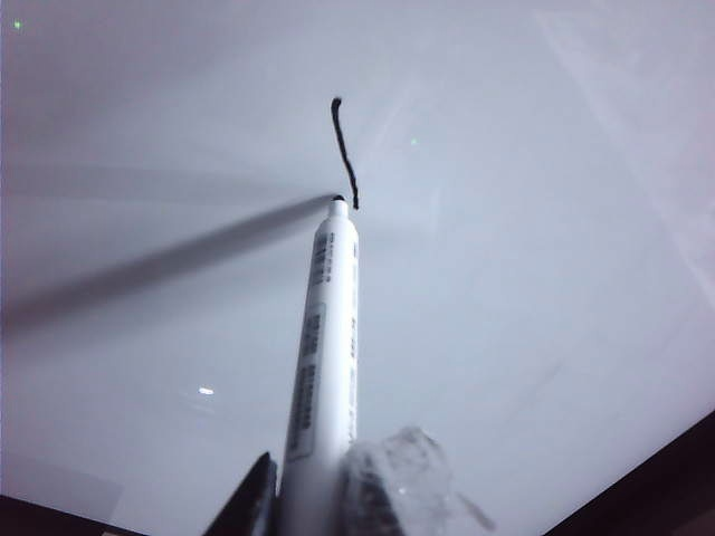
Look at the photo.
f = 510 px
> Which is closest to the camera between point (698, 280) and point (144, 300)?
Point (698, 280), it seems.
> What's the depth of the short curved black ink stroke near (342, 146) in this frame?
About 0.179 m from the camera.
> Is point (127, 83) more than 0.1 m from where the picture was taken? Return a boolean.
True
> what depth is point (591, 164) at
Close to 0.172 m.
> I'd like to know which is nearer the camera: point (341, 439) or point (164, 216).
That would be point (341, 439).
